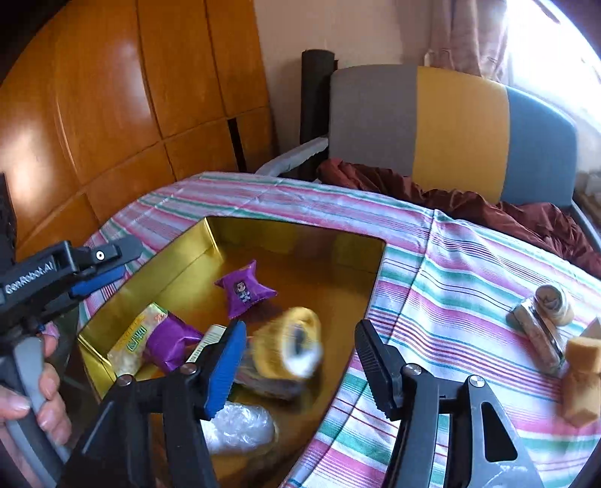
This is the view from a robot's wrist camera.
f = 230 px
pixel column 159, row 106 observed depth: 65 cm
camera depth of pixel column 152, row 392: 6 cm
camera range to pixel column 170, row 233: 43 cm
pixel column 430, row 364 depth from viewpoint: 17 cm
